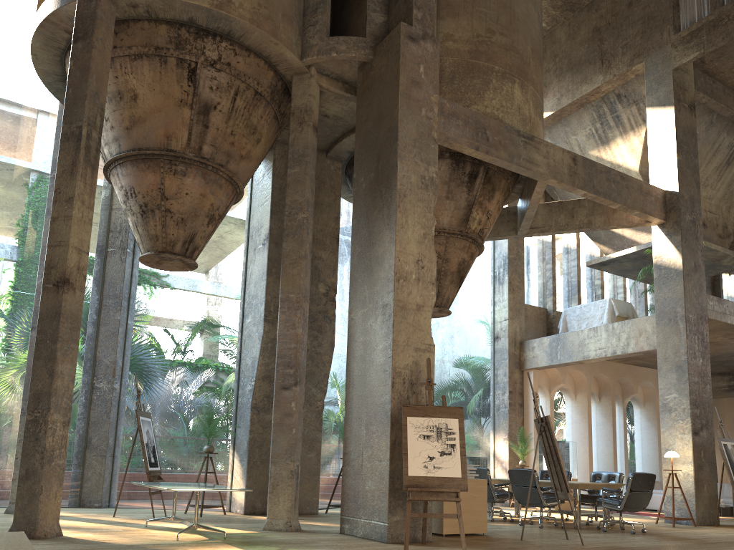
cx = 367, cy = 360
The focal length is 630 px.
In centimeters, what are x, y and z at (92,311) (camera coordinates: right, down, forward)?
(-1580, -278, 3630)

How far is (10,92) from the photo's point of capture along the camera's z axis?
74.5 ft

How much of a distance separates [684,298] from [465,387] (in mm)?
45381

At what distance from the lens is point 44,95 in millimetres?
23308

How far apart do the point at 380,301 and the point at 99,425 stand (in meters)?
5.92

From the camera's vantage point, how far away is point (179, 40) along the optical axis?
808 centimetres

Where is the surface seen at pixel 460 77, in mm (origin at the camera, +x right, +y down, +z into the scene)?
(1501, -4536, 10108)

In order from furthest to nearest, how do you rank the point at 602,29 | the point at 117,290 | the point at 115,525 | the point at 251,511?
the point at 602,29 → the point at 117,290 → the point at 251,511 → the point at 115,525

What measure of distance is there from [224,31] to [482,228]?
5336 millimetres

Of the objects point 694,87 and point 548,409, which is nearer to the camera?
point 694,87

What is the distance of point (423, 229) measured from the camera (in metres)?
7.82

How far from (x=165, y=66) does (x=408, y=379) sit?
5.13m

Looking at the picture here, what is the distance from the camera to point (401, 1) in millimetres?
8483

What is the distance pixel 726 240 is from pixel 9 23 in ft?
81.8

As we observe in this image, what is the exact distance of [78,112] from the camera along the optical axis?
7.22m

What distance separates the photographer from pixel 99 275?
1456 inches

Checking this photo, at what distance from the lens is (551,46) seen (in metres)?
15.4

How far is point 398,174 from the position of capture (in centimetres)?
772

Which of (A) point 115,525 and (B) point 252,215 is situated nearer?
(A) point 115,525

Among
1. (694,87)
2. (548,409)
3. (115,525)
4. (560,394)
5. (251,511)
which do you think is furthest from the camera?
(560,394)

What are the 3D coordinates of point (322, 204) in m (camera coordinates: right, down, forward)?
(-0.79, -2.78, 11.24)

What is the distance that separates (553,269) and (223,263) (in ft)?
132

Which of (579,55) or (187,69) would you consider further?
(579,55)
